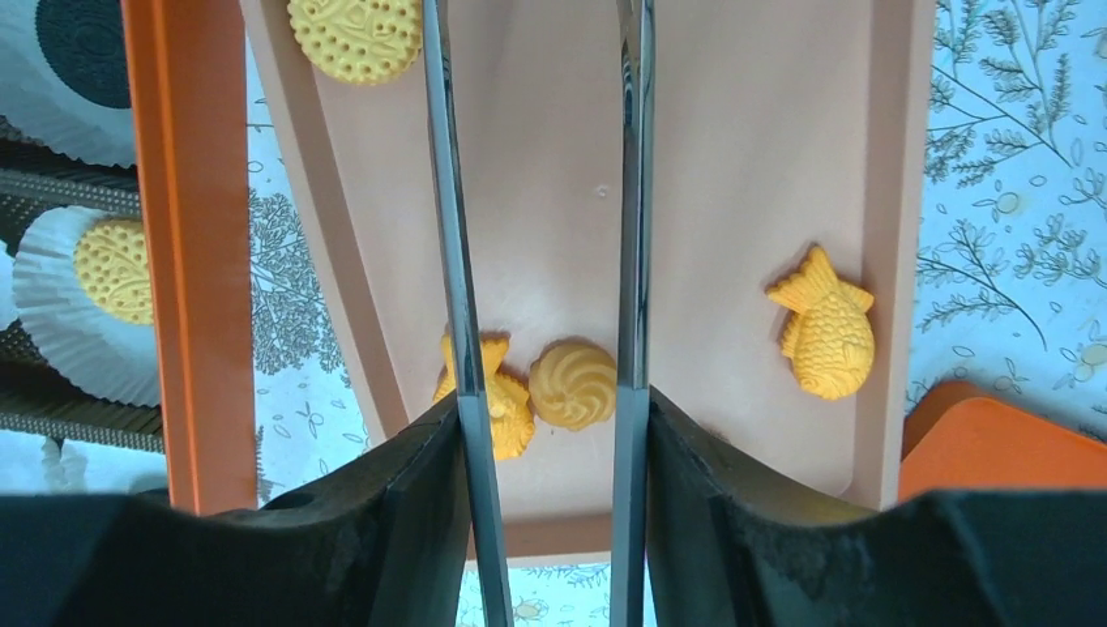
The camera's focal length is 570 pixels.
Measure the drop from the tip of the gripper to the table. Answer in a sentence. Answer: The drop is 11.4 centimeters.
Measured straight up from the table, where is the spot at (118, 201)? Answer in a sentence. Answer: Its height is 4.8 centimeters.
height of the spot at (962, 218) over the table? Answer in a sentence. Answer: Its height is 0.0 centimeters.
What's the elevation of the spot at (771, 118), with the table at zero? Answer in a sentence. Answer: It's 1.7 centimeters up.
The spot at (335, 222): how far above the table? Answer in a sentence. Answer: It's 2.8 centimeters up.
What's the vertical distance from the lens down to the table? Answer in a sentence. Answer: The camera is at 24.7 centimeters.
